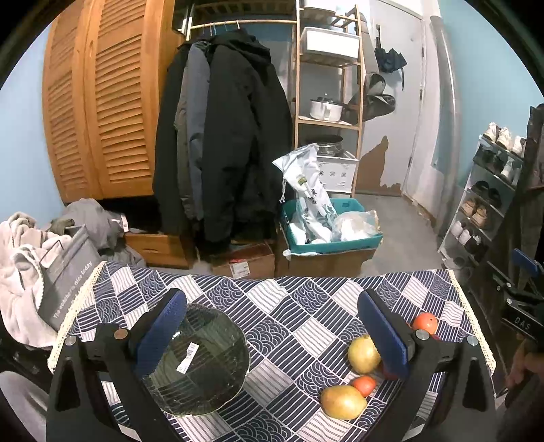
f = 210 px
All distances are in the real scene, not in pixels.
the point at column 252, row 93 distance from the point at column 315, row 304: 65.0cm
the point at column 279, row 365-to-point at column 252, row 93 depth gap: 25.3cm
foreground pick, the point at column 315, row 304 vs the point at column 201, row 128: the point at column 315, row 304
